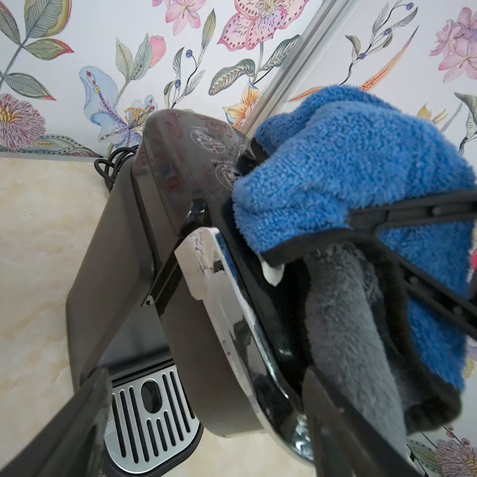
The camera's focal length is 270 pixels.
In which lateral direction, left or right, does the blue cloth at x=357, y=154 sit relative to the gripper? Right.
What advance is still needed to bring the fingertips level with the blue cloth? Roughly 37 millimeters.
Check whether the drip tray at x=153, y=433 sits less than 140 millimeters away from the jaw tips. Nope.
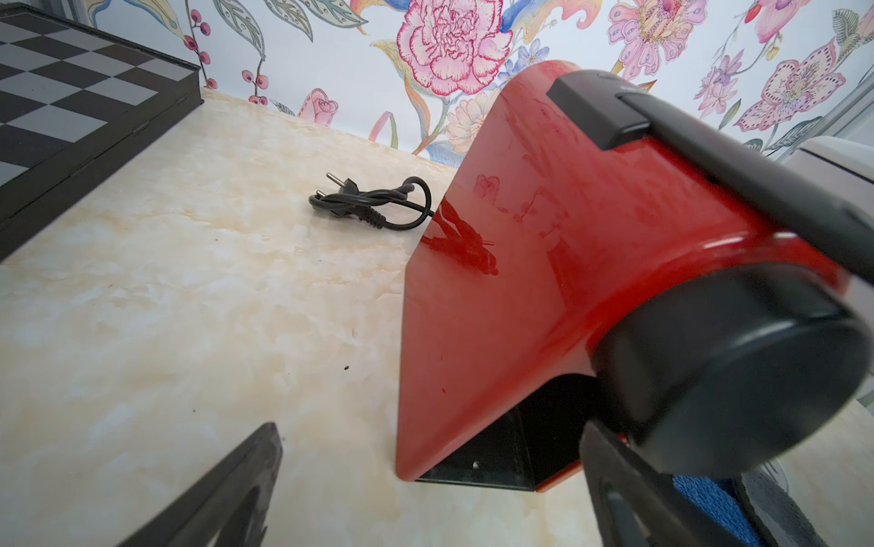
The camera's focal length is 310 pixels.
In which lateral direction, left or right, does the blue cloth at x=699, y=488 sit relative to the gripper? Right.
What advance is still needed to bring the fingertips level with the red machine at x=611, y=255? Roughly 22 millimeters.
